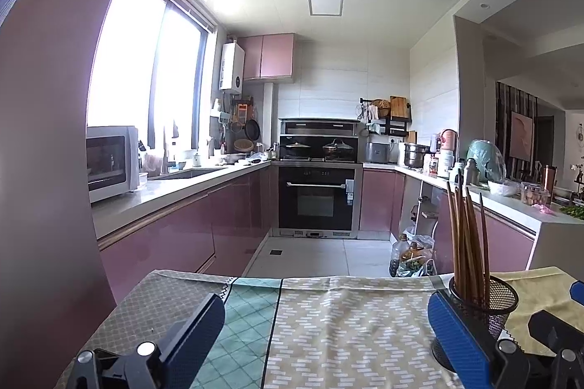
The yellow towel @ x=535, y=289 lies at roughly 37.8cm from the camera.
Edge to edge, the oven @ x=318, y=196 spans 80.6cm.
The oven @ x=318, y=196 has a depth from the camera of 249.9cm.
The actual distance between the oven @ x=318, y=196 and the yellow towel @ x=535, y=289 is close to 221.7cm.
